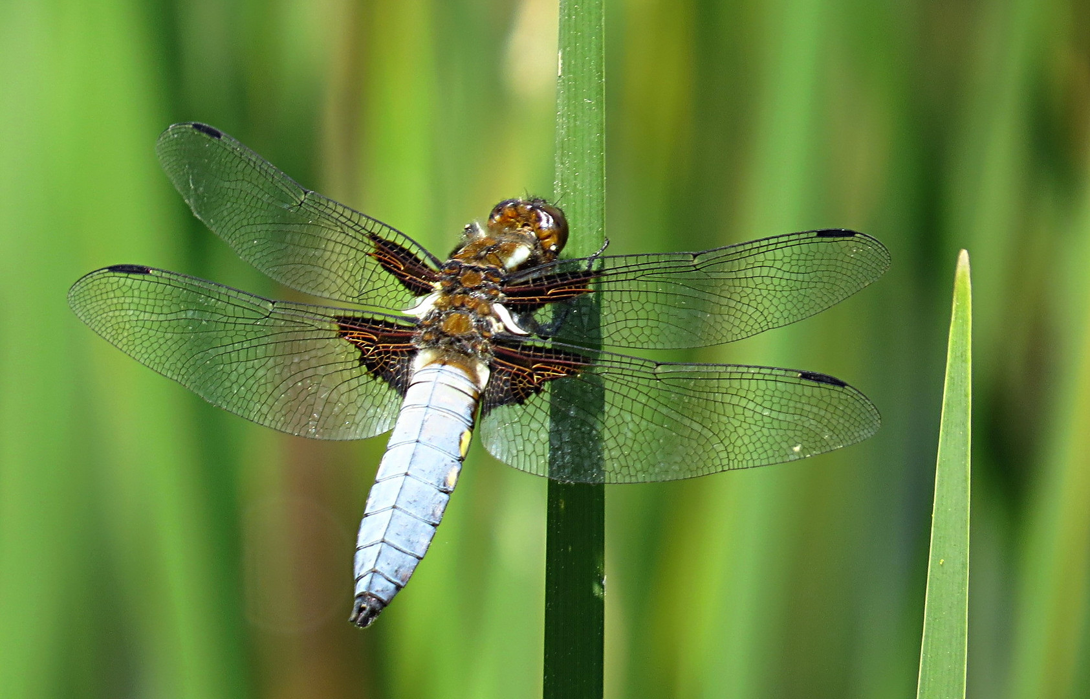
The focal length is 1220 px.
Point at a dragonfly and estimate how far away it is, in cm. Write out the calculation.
Location: (480, 345)
Edges: (74, 300), (872, 404)
Apparent span = √((872 - 74)² + (404 - 300)²) = 805 px
Physical span ≈ 7.0 cm
Depth = focal length × physical span / apparent span = 1220 × 7.0 / 805 = 10.6 cm
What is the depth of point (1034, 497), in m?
0.106
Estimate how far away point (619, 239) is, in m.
0.114
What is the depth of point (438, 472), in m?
0.102
